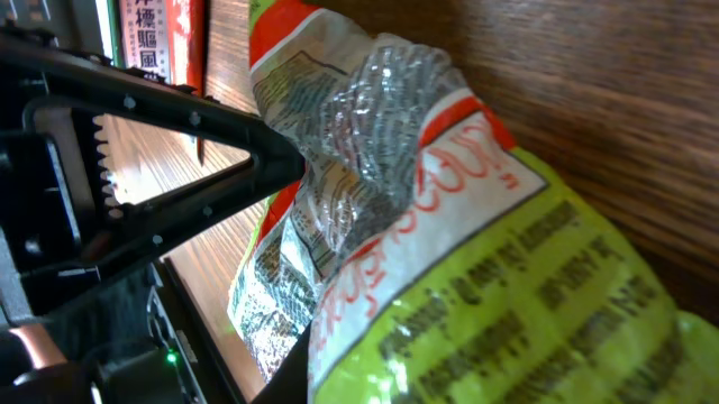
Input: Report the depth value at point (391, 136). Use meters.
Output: It's roughly 0.077 m from the lens.
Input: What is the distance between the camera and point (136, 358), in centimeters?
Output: Point (136, 358) sits about 34.5 cm away.
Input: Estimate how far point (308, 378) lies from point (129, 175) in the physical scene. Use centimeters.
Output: Straight line: 58.7 cm.
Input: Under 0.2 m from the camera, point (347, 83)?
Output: yes
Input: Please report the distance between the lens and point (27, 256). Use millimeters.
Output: 82 mm, roughly.
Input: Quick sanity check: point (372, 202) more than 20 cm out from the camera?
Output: no
